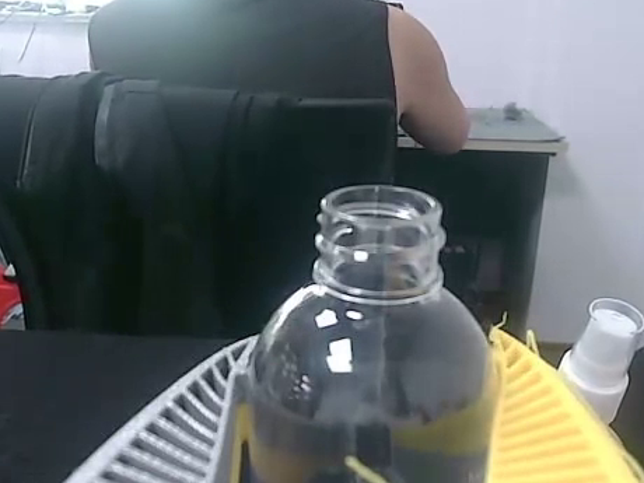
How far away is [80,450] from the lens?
36.7 centimetres

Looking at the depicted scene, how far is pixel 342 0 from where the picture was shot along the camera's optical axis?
76.5 centimetres

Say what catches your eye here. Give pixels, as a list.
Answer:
- uncapped bottle (373,342)

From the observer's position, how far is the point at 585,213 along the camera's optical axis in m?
1.770

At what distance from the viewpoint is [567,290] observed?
72.33 inches

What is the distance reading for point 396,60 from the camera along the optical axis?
0.793 metres

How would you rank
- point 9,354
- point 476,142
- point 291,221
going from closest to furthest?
1. point 9,354
2. point 291,221
3. point 476,142

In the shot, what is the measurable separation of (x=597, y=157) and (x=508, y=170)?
10.33 inches

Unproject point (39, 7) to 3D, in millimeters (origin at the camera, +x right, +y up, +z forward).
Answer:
(-824, 684, 1906)

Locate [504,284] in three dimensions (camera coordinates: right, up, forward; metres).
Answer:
(0.528, -0.126, 1.817)

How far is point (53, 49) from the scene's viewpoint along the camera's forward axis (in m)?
1.898

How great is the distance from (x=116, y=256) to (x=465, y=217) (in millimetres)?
1215

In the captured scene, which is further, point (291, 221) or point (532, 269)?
point (532, 269)

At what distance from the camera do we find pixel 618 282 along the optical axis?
1.791 meters

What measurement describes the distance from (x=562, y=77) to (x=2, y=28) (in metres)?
1.617

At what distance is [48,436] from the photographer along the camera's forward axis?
1.246 ft

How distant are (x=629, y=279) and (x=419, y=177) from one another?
2.229ft

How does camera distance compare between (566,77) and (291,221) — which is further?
(566,77)
